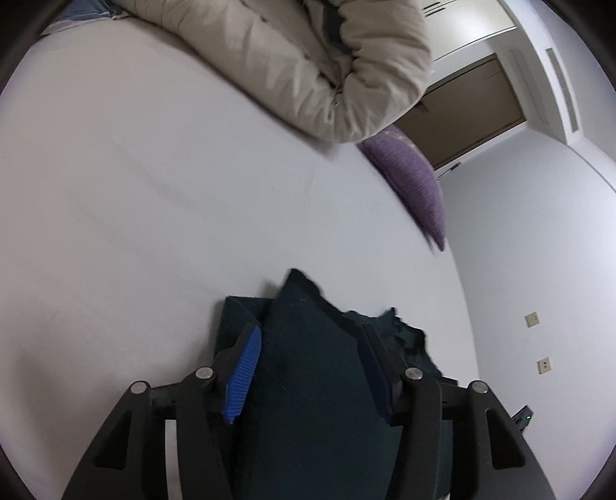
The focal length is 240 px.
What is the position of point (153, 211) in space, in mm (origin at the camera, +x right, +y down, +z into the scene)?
(-107, -37, 135)

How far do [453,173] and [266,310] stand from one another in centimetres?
269.6

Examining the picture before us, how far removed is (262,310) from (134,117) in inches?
8.19

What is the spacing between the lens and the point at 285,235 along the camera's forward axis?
0.22m

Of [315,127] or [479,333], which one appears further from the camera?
[479,333]

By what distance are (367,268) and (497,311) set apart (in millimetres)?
1561

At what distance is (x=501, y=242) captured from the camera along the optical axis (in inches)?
54.96

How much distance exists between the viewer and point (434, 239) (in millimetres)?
645

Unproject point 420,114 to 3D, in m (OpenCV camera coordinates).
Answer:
(1.103, -1.476, 1.777)

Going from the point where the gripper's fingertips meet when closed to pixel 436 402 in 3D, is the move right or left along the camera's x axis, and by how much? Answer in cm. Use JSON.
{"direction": "right", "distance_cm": 4.1}

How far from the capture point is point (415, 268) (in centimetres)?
47.5

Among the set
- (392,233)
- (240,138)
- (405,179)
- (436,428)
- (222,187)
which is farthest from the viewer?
(405,179)

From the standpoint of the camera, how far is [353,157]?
478 millimetres

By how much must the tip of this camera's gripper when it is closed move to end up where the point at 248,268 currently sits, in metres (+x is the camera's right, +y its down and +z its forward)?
(-0.046, -0.032, 0.047)

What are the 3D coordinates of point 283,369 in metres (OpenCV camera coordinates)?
(-0.016, 0.070, 0.147)

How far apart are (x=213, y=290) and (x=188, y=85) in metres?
0.26

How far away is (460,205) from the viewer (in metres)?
1.86

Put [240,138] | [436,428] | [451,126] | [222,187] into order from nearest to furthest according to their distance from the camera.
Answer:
1. [436,428]
2. [222,187]
3. [240,138]
4. [451,126]

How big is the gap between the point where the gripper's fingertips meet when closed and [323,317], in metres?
0.06

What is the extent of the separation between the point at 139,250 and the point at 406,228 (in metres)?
0.55

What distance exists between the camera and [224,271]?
16.1cm

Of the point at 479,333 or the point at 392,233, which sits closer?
the point at 392,233

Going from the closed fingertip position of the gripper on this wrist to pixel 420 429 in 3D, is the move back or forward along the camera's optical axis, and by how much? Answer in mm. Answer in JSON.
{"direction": "back", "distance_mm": 81}

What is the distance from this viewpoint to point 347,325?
204mm

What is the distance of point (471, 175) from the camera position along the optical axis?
1.89 m

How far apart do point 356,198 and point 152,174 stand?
1.053ft
